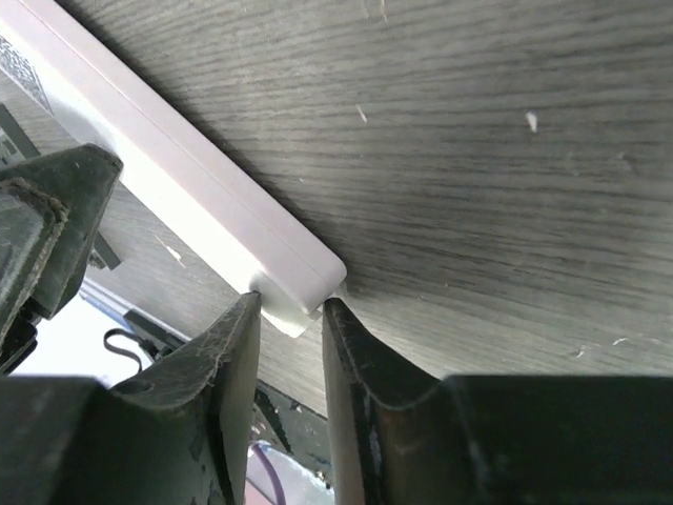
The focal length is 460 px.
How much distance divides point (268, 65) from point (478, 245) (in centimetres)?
6.3

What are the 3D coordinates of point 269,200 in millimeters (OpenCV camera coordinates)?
(-20, -16, 135)

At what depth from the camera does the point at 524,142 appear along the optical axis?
0.081 metres

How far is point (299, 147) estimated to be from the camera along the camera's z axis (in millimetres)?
118

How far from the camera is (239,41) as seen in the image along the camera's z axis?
10.6 centimetres

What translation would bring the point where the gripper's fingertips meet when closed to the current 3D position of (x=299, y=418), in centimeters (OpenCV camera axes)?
(-0.8, 8.4, 12.8)

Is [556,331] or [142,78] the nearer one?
[556,331]

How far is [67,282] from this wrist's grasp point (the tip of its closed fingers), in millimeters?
82

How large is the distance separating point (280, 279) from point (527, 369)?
6.8cm

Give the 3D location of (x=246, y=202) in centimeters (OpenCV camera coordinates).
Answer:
(-2.7, -1.5, 13.2)

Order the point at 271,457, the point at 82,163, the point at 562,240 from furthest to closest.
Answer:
the point at 271,457
the point at 82,163
the point at 562,240

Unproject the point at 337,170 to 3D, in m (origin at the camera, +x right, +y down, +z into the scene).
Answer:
(0.000, -0.020, 0.115)

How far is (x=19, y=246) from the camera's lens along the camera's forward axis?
108 mm

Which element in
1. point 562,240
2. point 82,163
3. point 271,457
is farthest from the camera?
point 271,457

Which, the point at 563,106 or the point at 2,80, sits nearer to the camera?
the point at 563,106

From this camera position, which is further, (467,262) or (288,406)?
(288,406)

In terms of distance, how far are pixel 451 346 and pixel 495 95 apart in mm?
76

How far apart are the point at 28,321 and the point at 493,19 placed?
18.0 centimetres

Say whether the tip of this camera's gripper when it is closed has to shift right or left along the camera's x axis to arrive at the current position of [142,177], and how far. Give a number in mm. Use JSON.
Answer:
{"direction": "left", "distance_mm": 46}

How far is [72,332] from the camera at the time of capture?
22.84 inches

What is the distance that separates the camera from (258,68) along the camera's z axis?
0.108m

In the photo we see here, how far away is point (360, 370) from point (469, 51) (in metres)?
0.058

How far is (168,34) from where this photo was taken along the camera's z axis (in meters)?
0.120

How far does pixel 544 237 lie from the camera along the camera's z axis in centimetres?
9.1

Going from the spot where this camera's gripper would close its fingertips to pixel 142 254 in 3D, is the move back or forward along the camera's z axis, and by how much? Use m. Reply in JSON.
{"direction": "forward", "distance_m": 0.123}

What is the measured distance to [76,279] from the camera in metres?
0.162

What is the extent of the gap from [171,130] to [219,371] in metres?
0.082
